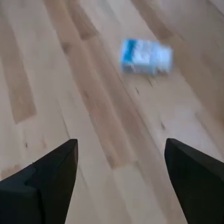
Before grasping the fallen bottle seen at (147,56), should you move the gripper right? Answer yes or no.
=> Yes.
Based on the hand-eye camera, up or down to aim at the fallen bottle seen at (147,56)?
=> Up.
